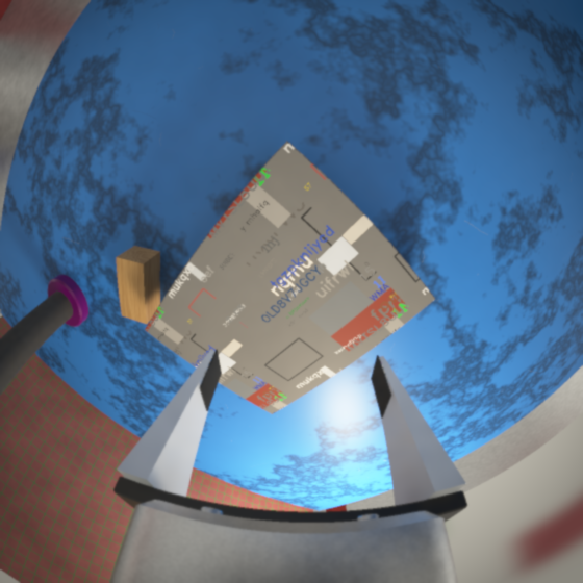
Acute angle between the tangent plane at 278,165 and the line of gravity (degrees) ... 90
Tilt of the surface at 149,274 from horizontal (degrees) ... 90
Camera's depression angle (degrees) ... 62
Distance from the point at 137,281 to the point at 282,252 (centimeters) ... 17
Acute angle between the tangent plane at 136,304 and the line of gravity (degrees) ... 90
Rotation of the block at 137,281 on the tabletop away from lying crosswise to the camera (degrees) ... 76
